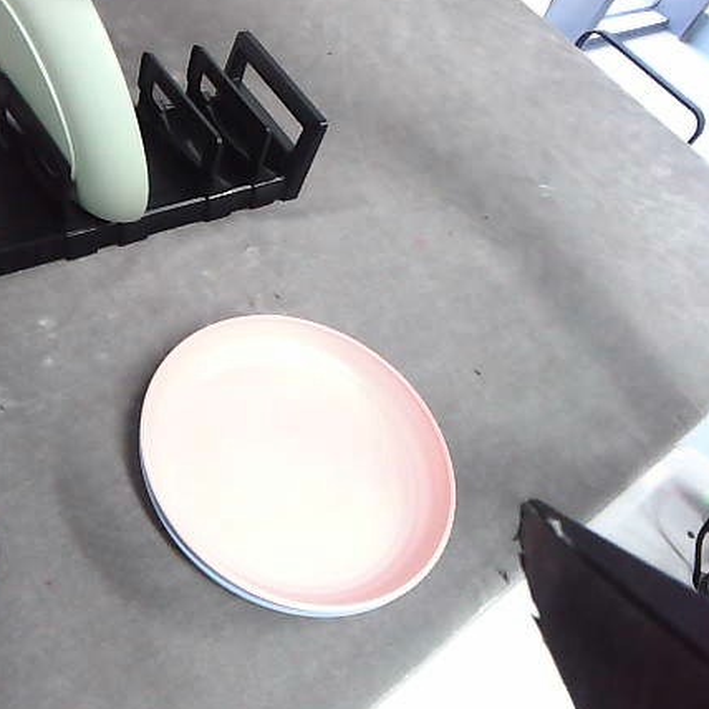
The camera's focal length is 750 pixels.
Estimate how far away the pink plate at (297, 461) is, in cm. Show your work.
Physical size ≈ 20.5 cm
Opposite edges: (139, 466), (453, 466)
Size in the image = 453 - 139 = 314 px
Distance = focal length · physical size / size in the image = 750 · 20.5 / 314 = 49.0 cm
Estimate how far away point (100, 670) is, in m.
0.383
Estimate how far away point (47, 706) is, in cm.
36.7
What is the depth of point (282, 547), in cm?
44.6
